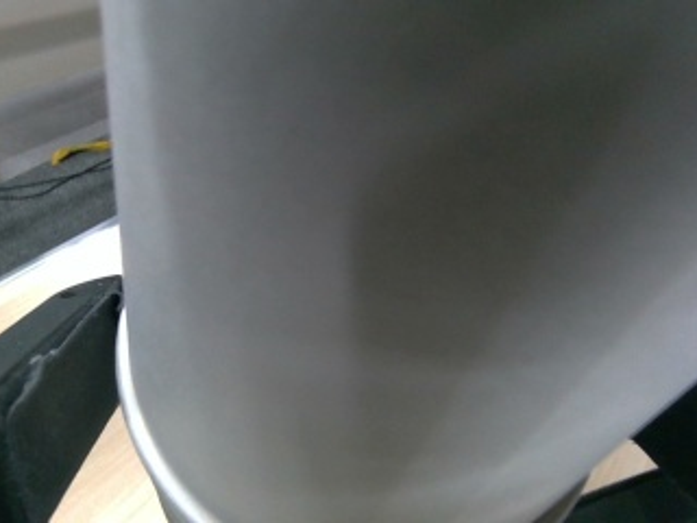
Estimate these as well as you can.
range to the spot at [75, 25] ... 1.30 metres
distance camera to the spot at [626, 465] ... 0.39 metres
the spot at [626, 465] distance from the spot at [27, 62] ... 1.57 metres
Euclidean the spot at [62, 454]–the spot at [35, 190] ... 1.56 metres
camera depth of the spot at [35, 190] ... 1.32 metres
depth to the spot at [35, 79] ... 1.29 metres
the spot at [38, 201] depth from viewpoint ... 1.30 metres
